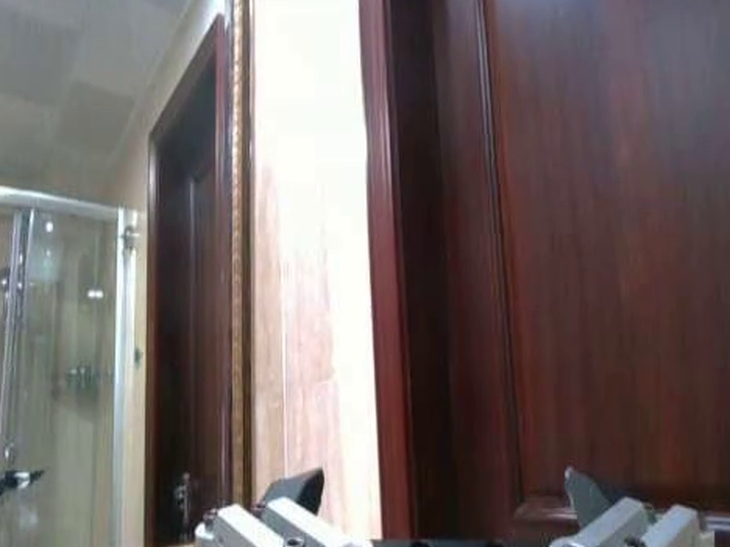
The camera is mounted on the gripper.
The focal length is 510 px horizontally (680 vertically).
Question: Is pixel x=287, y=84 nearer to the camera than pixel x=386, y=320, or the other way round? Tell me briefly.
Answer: Pixel x=386, y=320, I think.

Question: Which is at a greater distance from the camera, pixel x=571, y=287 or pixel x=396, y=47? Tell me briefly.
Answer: Pixel x=396, y=47 is further away.

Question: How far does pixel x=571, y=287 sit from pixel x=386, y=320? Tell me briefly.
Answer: They're about 29.7 cm apart.

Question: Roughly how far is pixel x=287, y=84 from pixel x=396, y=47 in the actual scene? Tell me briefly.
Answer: Around 33.6 cm, point to point.

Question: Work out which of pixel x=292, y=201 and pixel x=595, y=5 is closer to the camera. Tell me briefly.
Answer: Pixel x=595, y=5 is in front.

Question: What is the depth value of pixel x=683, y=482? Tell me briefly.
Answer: Around 54.4 cm.

